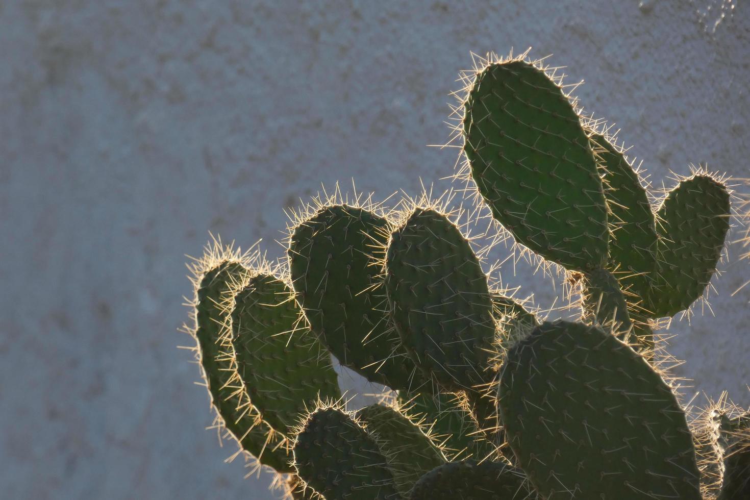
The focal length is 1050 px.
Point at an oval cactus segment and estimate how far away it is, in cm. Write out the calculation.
Pixel: (535, 164)
Opposite edges: (489, 65), (585, 269)
Size in pixels = √((585 − 489)² + (269 − 65)²) = 225 px
Real size ≈ 24.0 cm
Distance from the camera = focal length × real size ÷ size in pixels = 1050 × 24.0 ÷ 225 = 112.0 cm
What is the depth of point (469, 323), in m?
1.00
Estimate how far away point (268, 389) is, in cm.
110.5
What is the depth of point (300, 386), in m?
1.15
